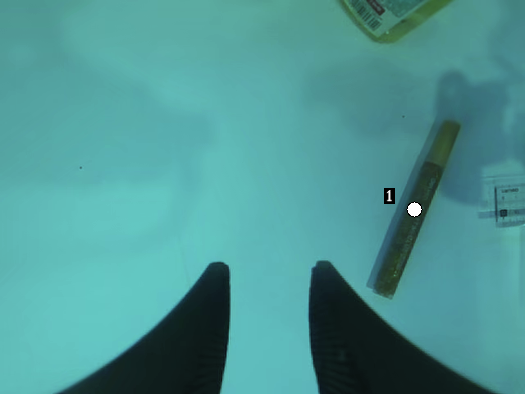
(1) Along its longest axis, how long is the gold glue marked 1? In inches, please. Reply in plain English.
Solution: In the real world, the longest dimension of the gold glue marked 1 is about 5.1 inches.
